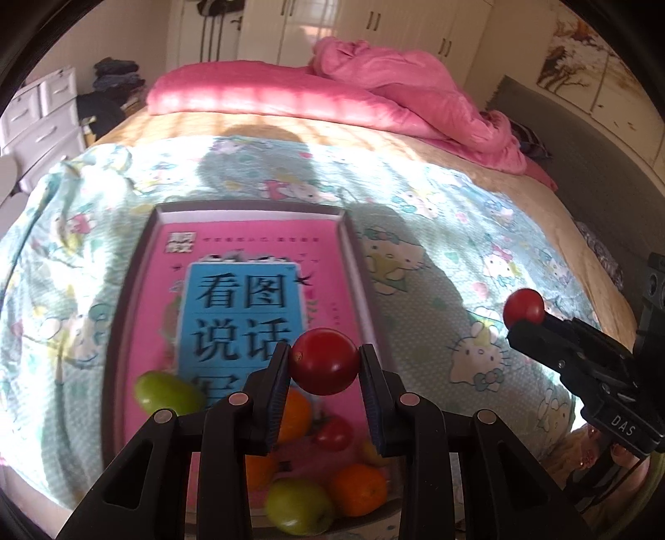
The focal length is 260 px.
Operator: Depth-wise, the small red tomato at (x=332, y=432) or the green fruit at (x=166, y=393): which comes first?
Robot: the green fruit
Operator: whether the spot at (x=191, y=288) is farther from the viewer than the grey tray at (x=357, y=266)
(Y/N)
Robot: N
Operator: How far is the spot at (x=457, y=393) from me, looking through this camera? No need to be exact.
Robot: approximately 22 cm
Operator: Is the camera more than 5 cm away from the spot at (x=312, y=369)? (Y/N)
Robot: Y
